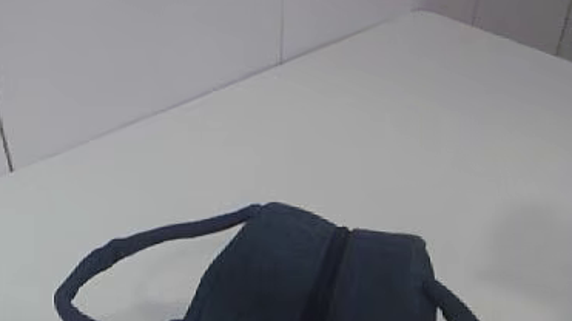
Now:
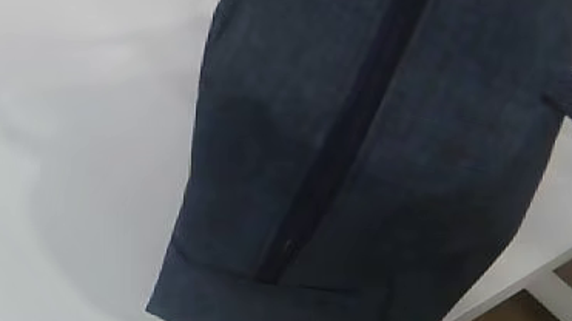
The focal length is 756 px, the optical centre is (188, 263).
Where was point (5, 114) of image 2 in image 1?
out of view
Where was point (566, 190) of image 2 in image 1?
out of view
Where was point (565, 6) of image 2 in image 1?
out of view
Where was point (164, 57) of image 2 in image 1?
out of view
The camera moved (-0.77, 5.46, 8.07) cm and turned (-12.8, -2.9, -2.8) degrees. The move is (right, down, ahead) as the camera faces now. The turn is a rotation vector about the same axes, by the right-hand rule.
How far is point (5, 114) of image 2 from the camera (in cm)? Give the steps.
Same point in image 1: out of view, so can't triangulate
Estimated depth ≈ 43.4 cm
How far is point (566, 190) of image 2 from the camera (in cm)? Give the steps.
Same point in image 1: out of view, so can't triangulate
Estimated depth ≈ 37.7 cm
